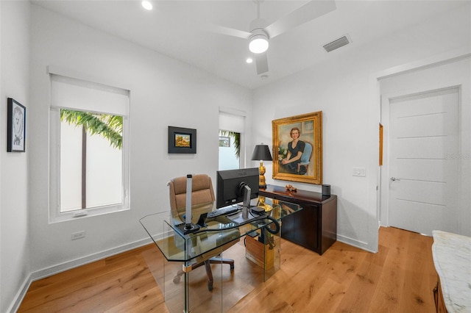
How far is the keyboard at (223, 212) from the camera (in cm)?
191.4
